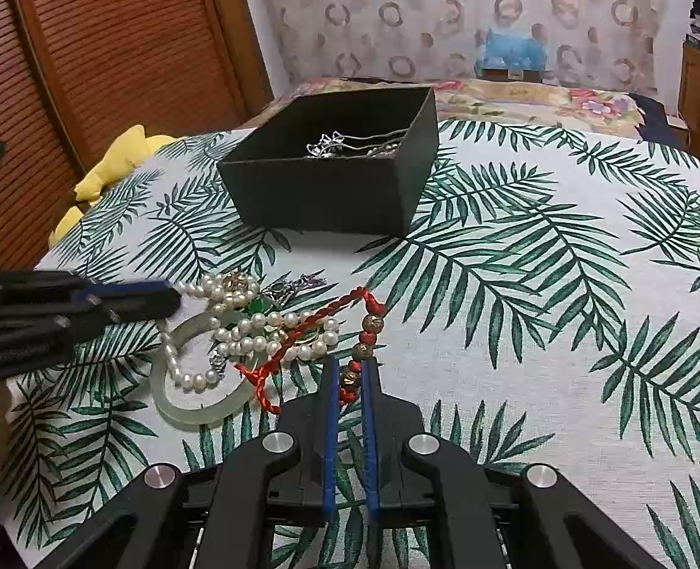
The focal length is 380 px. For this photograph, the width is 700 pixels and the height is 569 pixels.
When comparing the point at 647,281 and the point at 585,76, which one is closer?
the point at 647,281

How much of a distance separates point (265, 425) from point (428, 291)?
0.355 feet

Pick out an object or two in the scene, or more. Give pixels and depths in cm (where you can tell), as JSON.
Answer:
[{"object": "yellow soft toy", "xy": [117, 167], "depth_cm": 66.3}, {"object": "pale jade bangle", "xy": [194, 411]}, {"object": "slatted wooden wardrobe", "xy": [13, 44]}, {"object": "red cord bracelet", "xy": [351, 384]}, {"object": "pearl necklace", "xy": [228, 334]}]

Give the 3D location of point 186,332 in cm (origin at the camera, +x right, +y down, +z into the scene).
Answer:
(-9.9, 3.0, 21.4)

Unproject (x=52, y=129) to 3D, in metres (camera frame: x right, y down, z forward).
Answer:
(-0.799, -0.411, 0.720)

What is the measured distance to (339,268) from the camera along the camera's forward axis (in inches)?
9.01

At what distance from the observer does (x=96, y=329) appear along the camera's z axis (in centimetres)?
14.3

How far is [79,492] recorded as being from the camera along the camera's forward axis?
0.481 ft

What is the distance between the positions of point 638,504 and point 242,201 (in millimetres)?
290

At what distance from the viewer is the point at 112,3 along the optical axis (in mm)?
720

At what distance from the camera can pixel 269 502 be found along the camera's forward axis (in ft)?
0.21

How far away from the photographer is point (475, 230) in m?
0.23

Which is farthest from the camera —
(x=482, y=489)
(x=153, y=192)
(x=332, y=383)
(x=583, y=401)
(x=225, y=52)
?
(x=225, y=52)

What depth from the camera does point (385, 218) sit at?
9.00 inches

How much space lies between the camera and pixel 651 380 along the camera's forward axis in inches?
5.16

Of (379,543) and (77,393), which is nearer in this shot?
(379,543)

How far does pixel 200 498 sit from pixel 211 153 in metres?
0.44
